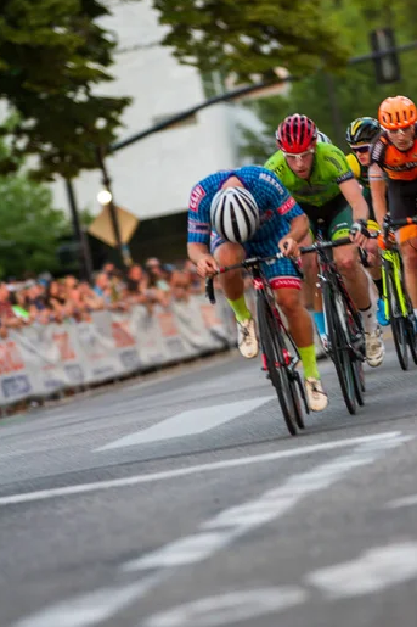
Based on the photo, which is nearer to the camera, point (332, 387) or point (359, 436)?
point (359, 436)

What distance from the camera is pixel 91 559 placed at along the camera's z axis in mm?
6750

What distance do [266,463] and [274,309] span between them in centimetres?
162

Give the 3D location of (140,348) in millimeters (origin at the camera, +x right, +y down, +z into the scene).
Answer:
(-1022, 529, 27682)

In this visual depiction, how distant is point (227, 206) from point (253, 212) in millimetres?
144

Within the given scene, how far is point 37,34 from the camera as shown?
23.9 metres

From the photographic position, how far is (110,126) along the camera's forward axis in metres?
25.9

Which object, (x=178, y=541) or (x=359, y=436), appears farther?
(x=359, y=436)

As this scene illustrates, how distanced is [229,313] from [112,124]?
735 cm

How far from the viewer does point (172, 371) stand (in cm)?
2770

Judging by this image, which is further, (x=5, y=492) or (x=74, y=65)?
(x=74, y=65)

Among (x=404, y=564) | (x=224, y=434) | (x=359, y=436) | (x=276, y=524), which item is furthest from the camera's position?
(x=224, y=434)

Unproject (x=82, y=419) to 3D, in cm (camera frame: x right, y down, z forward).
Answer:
(-118, 99, 1722)

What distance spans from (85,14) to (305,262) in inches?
568

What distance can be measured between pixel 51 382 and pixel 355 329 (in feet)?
40.8

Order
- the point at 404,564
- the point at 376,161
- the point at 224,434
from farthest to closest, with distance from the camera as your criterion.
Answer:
the point at 376,161
the point at 224,434
the point at 404,564

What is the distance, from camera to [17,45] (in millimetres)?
24278

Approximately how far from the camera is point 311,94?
58755 mm

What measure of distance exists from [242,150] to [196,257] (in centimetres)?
4752

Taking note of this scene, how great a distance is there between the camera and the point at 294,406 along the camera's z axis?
10321 millimetres

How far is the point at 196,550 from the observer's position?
6572mm

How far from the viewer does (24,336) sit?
76.8 feet

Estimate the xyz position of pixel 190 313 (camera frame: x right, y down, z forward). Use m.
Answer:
(-0.30, 0.00, 30.16)
